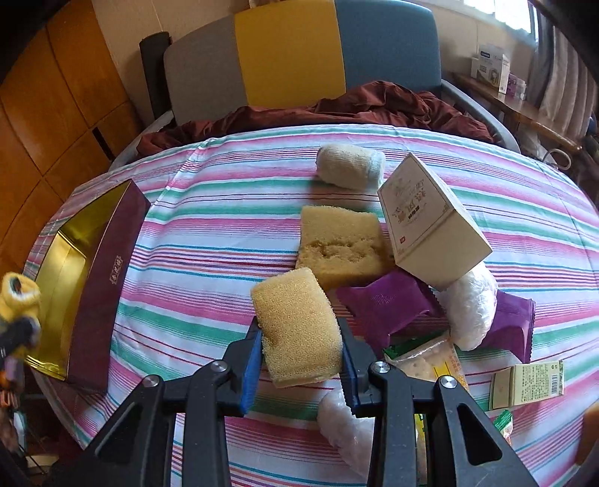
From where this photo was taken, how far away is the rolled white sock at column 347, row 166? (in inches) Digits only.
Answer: 8.3
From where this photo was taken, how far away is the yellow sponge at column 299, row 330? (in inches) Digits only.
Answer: 3.9
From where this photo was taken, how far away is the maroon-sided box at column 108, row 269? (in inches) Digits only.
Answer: 7.4
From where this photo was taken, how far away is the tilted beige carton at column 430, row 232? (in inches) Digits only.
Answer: 4.4
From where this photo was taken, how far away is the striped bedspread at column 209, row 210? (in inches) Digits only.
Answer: 9.9
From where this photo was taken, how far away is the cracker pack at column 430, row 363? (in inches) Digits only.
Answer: 4.6
